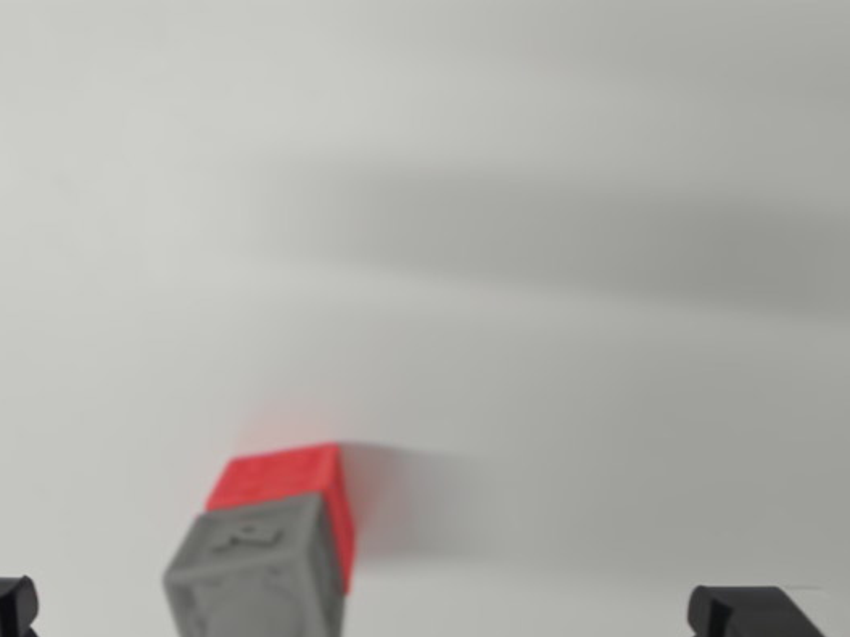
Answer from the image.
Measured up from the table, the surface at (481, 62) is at 0 mm.
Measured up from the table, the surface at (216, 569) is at 104 mm.
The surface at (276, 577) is 104 mm above the table.
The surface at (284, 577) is 105 mm above the table.
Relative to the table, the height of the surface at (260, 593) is 106 mm.
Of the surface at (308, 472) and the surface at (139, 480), the surface at (139, 480) is lower.
